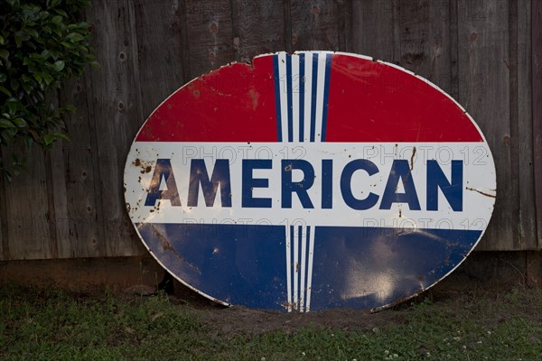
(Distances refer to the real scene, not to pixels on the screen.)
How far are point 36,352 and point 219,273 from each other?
1057 millimetres

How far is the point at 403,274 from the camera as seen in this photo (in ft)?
11.3

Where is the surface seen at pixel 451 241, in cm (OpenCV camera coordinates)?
(100, 34, 337)

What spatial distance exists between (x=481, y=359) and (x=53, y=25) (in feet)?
8.52

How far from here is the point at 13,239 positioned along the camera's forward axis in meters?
3.76

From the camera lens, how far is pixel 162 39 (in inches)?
140

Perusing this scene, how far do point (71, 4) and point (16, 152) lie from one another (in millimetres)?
970

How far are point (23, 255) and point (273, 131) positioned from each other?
68.5 inches

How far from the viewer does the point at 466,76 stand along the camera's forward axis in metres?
3.41

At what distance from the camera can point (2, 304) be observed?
3512 millimetres

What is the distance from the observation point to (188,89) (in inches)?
138

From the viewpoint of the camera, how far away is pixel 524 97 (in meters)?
3.40

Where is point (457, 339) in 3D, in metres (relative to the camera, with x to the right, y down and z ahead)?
(0.92, 0.78, 3.00)

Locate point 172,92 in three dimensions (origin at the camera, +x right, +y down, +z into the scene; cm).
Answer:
(-59, -52, 361)

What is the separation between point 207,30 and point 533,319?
240 cm

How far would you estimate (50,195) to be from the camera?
372 centimetres

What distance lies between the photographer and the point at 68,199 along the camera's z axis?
371cm

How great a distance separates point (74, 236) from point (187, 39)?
1.38 meters
